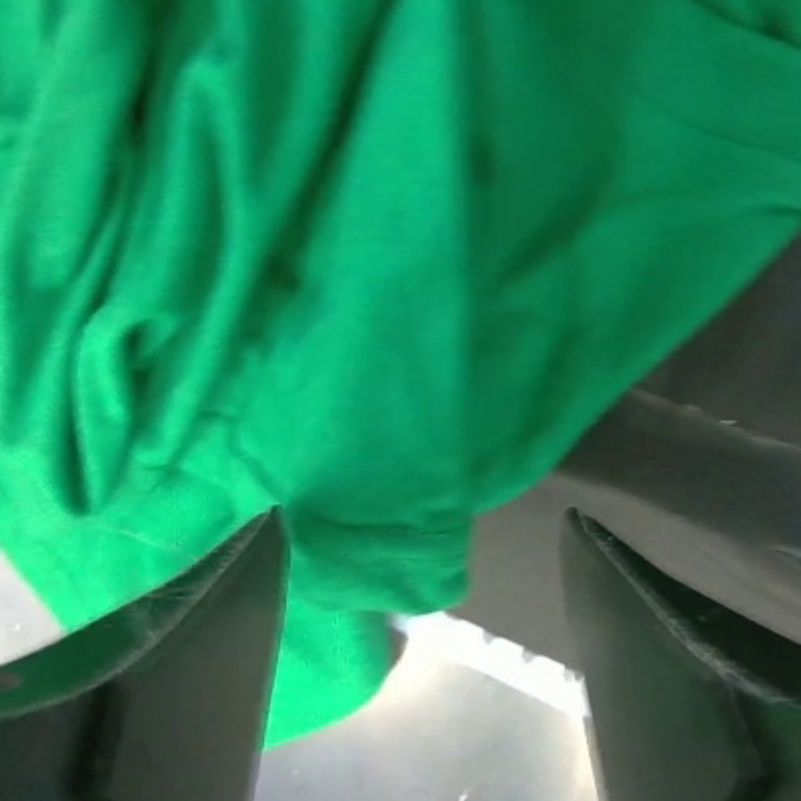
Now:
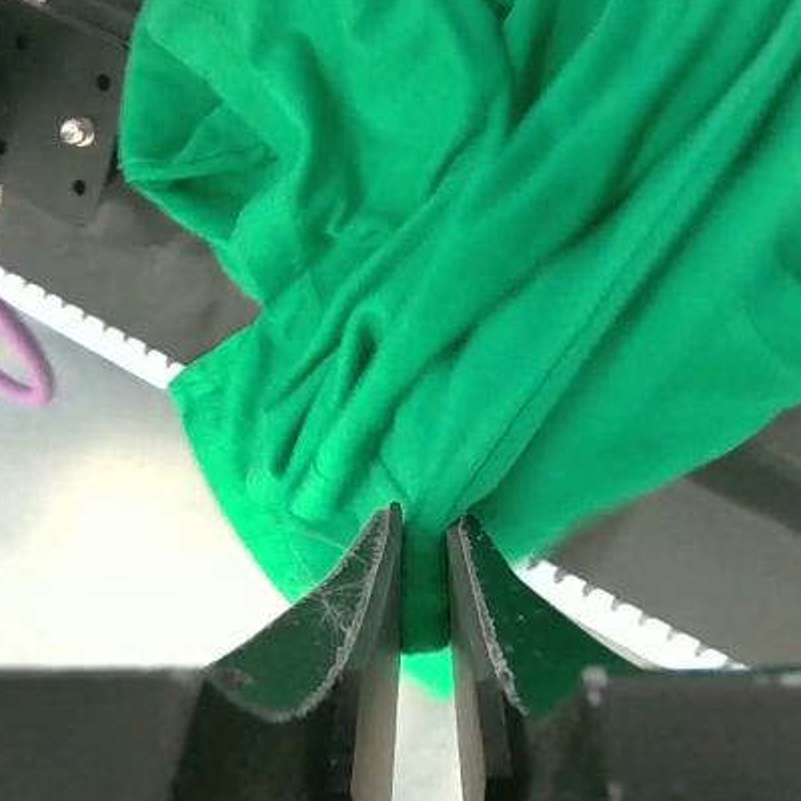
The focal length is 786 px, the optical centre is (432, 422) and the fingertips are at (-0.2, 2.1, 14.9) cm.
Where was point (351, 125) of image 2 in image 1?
out of view
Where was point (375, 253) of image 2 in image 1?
[18, 163]
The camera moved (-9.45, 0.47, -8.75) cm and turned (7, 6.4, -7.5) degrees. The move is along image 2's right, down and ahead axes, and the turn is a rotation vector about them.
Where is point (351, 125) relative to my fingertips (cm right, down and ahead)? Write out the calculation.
Match in image 1: out of view, so can't triangulate
Estimated depth ≈ 24.5 cm
Right of the camera = (x − centre x) × depth ÷ focal length = (351 − 432) × 24.5 ÷ 786 = -2.5 cm
Down from the camera = (y − centre y) × depth ÷ focal length = (125 − 422) × 24.5 ÷ 786 = -9.3 cm
From the fingertips = (right, down, depth) − fingertips = (-2.5, -9.3, 24.5) − (-0.2, 2.1, 14.9) = (-2.3, -11.4, 9.6) cm
Would closing now pinch that exact spot? no
